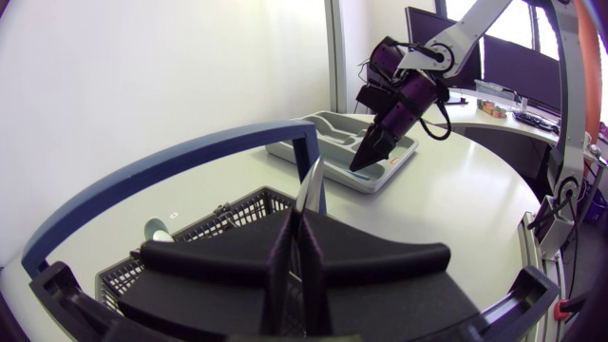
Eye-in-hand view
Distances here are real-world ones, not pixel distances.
The distance from the spot at pixel [180, 57] to the spot at pixel [360, 181] is 24.7 inches.
Out of the spot at pixel [180, 57] and the spot at pixel [351, 100], the one further from the camera is the spot at pixel [351, 100].
From the viewpoint of this photo, the spot at pixel [360, 181] is 14.7 inches away.
The additional distance from the camera to the spot at pixel [216, 37], beyond the spot at pixel [429, 88], is 14.8 inches.
The camera sees the spot at pixel [285, 177] at a depth of 18.9 inches.
In this image, the depth of the spot at pixel [368, 26] is roughly 63.8 inches.
The Euclidean distance from the spot at pixel [285, 177] to the spot at pixel [351, 100] measures 41.6 inches.
